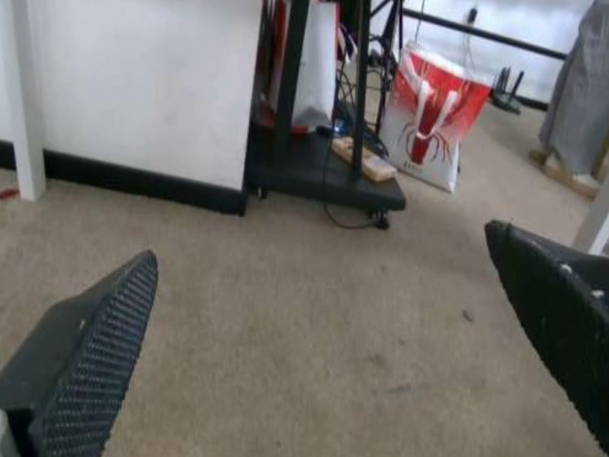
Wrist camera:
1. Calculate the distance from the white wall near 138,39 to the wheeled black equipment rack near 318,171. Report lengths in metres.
0.470
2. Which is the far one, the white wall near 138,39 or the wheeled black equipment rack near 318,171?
wheeled black equipment rack
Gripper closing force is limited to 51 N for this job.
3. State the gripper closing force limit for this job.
51 N
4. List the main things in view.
Gripper fingers, carpet, white panel, wheeled black stand, red and white bag, cables, grey fabric
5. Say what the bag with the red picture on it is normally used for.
It is normally used for carrying shopping or other items.
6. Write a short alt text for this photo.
A gripper's two dark fingers frame a carpeted floor, with a white panel and a wheeled black stand beyond.
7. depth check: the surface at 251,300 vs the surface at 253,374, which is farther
surface at 251,300
